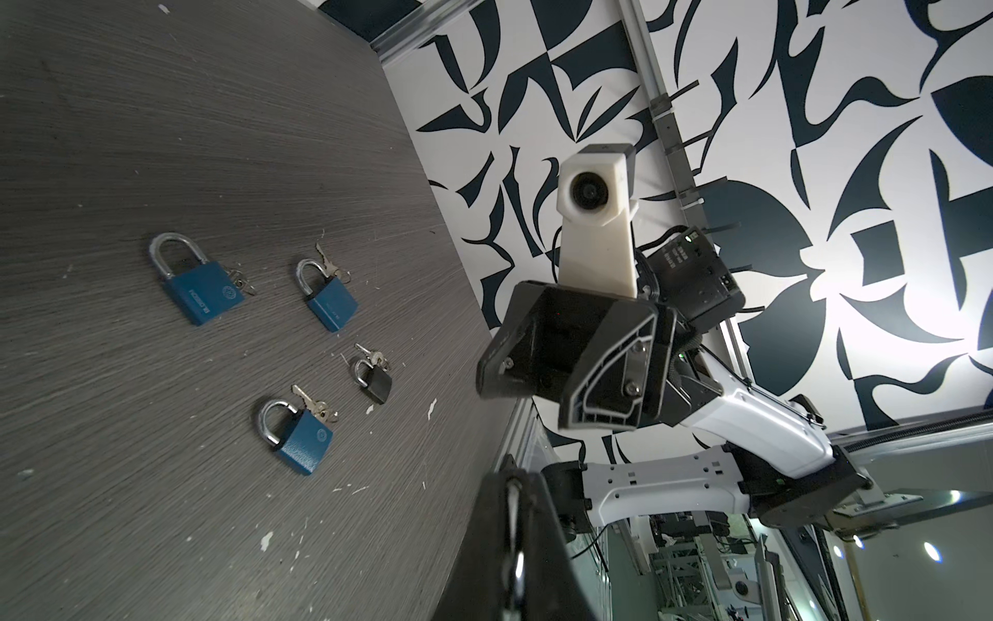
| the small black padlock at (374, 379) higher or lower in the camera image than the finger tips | higher |
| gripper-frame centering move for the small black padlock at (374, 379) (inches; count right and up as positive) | (-6, -6) |
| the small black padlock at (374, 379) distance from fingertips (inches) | 13 |
